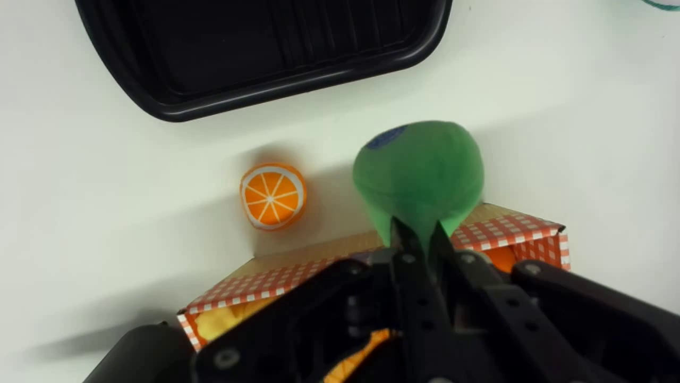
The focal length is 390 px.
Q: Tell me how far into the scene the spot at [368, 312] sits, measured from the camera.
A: about 12.3cm
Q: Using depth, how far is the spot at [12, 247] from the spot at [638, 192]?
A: about 57.6cm
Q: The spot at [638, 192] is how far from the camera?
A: about 33.6cm
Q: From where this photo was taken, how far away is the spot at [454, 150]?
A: about 16.7cm
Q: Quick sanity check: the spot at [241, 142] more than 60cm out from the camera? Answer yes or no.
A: no
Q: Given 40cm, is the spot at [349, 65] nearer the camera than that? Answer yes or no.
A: yes
